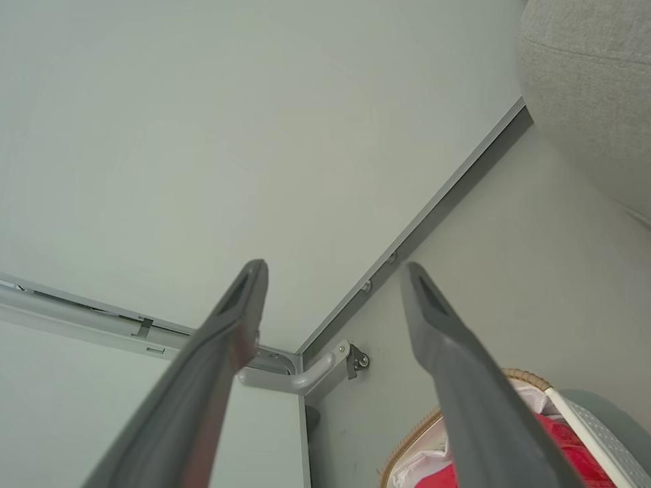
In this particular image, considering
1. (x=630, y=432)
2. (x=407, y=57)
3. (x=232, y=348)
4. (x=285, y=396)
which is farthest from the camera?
(x=285, y=396)

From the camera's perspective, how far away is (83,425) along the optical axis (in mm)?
548

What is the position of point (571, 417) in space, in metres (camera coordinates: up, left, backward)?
(-0.148, -0.210, -0.277)

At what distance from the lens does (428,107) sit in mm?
580

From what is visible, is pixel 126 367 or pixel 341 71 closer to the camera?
pixel 341 71

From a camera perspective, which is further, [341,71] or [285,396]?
[285,396]

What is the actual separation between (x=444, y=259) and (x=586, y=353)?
1.024ft

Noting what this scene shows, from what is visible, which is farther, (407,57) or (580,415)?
(407,57)

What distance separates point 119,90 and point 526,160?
714 mm

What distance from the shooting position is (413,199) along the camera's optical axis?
690 millimetres

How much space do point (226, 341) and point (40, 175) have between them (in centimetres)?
68.5

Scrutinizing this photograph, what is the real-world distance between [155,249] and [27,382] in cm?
31.2

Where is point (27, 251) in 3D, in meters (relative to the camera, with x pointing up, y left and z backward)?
(-0.014, 0.596, -0.639)

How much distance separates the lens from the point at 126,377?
641 millimetres

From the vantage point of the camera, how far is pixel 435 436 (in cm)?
42.5

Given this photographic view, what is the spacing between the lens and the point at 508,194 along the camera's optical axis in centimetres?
62.7

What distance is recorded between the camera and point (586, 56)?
0.222 metres

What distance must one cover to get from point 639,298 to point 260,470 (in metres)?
0.696

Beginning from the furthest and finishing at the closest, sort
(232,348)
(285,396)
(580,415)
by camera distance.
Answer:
(285,396)
(580,415)
(232,348)

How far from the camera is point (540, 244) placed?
538 mm

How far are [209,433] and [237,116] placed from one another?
0.561m

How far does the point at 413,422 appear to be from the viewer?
2.031 feet

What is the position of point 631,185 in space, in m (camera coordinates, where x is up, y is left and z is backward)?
(0.046, -0.241, -0.255)
